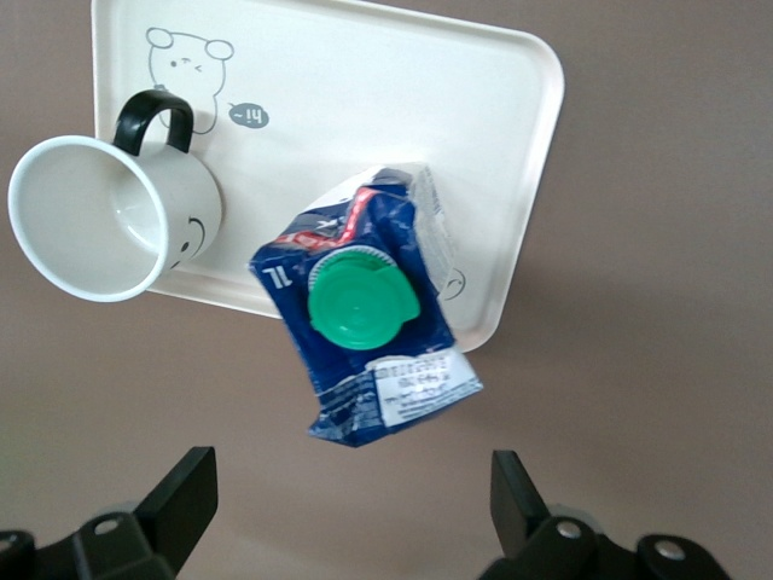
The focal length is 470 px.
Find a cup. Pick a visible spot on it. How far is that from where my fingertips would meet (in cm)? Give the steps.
Where the fingertips would meet: pixel (358, 462), depth ≈ 16.4 cm
Cup: pixel (105, 216), depth ≈ 33.2 cm
Ahead = object depth − fingertip depth = 33.2 − 16.4 = 16.8 cm
Right of the fingertips ≈ -19.2 cm
Down from the fingertips ≈ -11.3 cm
Straight-line distance = √(ahead² + right² + down²) = √(16.8² + (-19.2)² + (-11.3)²) = 27.9 cm
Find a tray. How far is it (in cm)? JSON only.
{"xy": [307, 91], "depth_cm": 31.4}
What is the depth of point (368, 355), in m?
0.158
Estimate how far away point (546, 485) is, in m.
0.399
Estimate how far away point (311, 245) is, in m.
0.164
